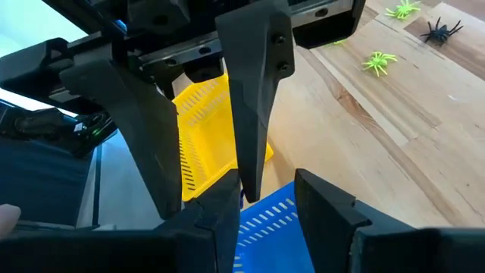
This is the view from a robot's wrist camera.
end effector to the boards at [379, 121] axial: 5.5 in
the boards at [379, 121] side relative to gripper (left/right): right
